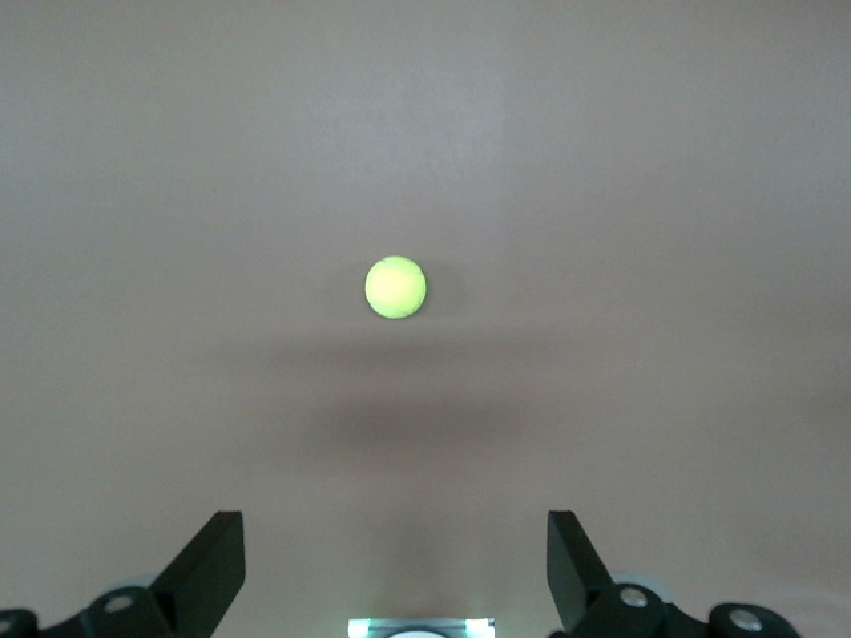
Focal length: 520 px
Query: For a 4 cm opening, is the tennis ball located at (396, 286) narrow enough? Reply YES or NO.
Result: NO
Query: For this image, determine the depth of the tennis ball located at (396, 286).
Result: 53.6 cm
